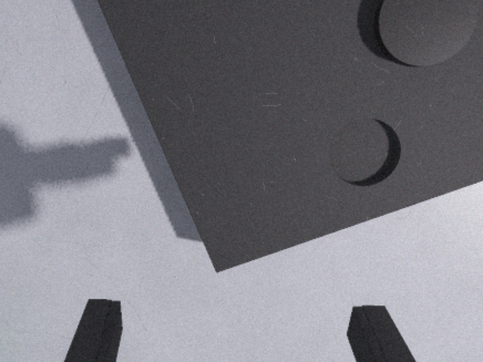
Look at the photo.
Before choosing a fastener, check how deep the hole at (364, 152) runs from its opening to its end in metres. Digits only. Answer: 0.007
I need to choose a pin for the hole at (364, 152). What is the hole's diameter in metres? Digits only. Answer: 0.032
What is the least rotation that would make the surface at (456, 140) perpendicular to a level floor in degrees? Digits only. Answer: 90
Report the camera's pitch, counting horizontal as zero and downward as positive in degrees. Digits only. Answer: 79
